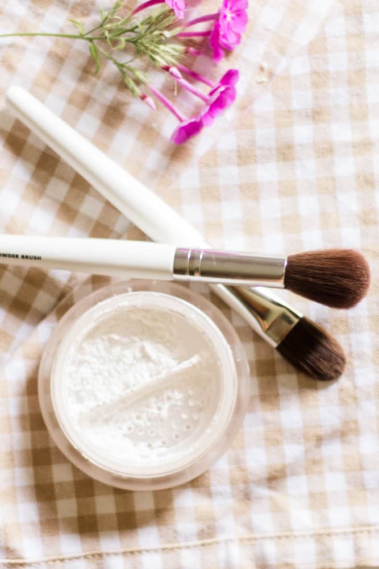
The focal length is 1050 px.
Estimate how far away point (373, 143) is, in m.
0.371
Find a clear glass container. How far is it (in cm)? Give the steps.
Position in the image: (161, 453)
Edges: (96, 478), (202, 297)
Apparent span = √((202 - 96)² + (478 - 297)²) = 210 px
Actual span ≈ 7.2 cm
Depth = focal length × actual span / apparent span = 1050 × 7.2 / 210 = 36.0 cm
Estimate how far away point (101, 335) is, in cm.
36.5
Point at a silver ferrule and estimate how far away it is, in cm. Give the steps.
Position in the image: (229, 267)
Edges: (174, 263), (283, 273)
Apparent span = √((283 - 174)² + (273 - 263)²) = 109 px
Actual span ≈ 3.5 cm
Depth = focal length × actual span / apparent span = 1050 × 3.5 / 109 = 33.7 cm
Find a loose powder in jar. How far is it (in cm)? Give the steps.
Position in the image: (144, 383)
Edges: (87, 458), (200, 310)
Apparent span = √((200 - 87)² + (458 - 310)²) = 186 px
Actual span ≈ 6.4 cm
Depth = focal length × actual span / apparent span = 1050 × 6.4 / 186 = 36.1 cm
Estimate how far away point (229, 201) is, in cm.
37.3
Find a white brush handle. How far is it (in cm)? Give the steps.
Position in the image: (103, 173)
Edges: (8, 93), (199, 245)
Apparent span = √((199 - 8)² + (245 - 93)²) = 244 px
Actual span ≈ 8.4 cm
Depth = focal length × actual span / apparent span = 1050 × 8.4 / 244 = 36.1 cm
